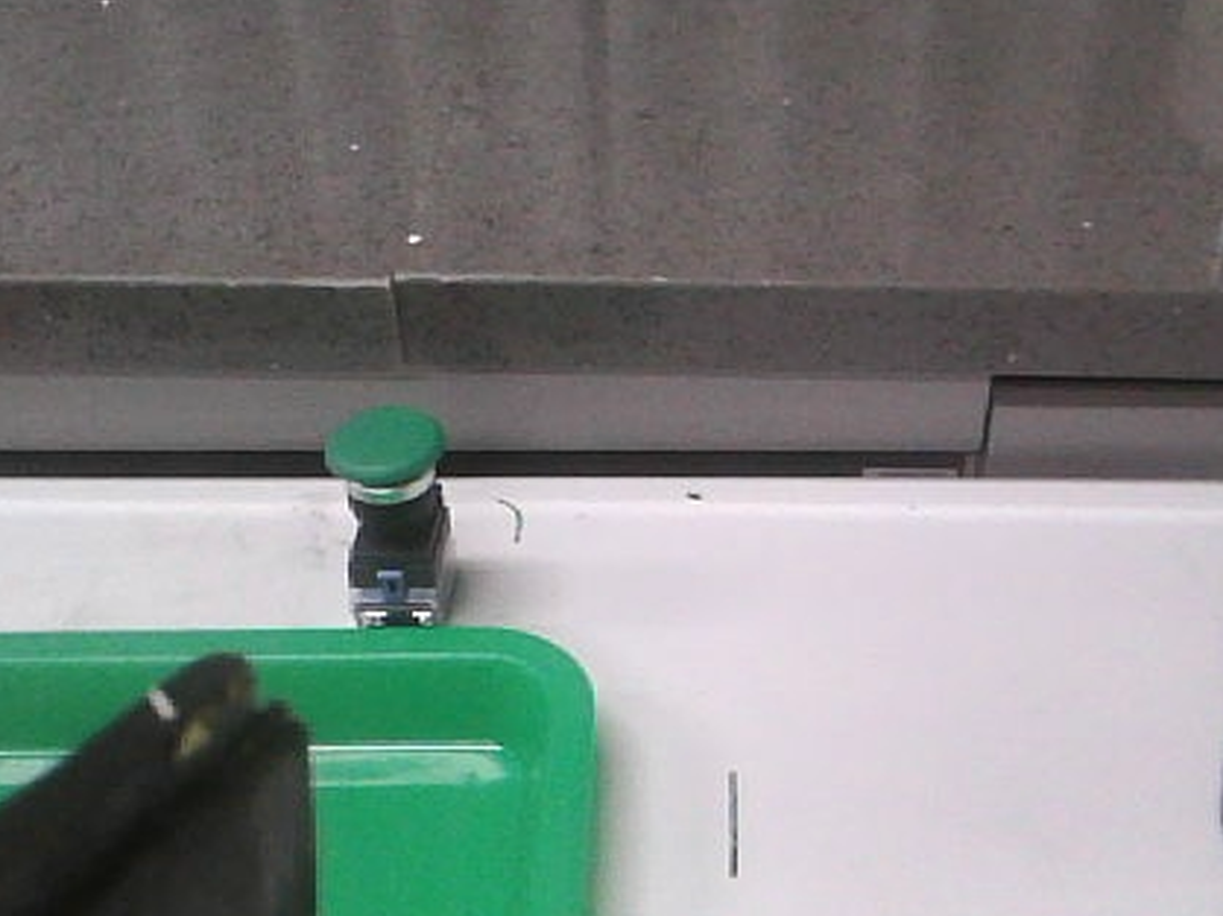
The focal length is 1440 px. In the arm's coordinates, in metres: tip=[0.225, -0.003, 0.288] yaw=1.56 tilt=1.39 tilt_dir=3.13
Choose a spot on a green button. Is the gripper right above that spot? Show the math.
Green button: at (390, 446)
Going straight down, the gripper lands: below the picture
Offset right in the picture ≈ -0.118 m
Offset up in the picture ≈ 0.304 m
Picture right, in the arm's axes = (cos(yaw), sin(yaw)) = (cos(1.56), sin(1.56)) = (0.011, 1.000)
Picture up, in the arm's axes = (-sin(yaw), cos(yaw)) = (-1.000, 0.011)
Move = offset right · picture right + offset up · picture up = -0.118 · (0.011, 1.000) + 0.304 · (-1.000, 0.011) = (-0.305, -0.115) m
Goal = tip + move = (0.225, -0.003) + (-0.305, -0.115) = (-0.080, -0.118) m
Distance to move = √((-0.305)² + (-0.115)²) = 0.326 m
Lined up (within 0.02 m)? 0.326 ≥ 0.02, so no
